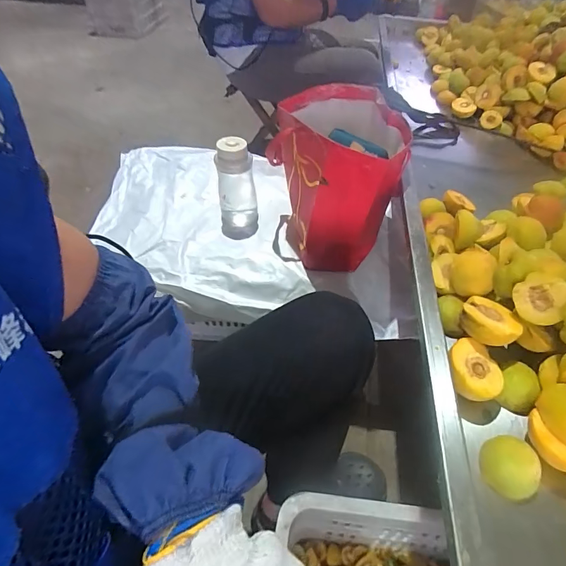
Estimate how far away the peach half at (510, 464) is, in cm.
38.5
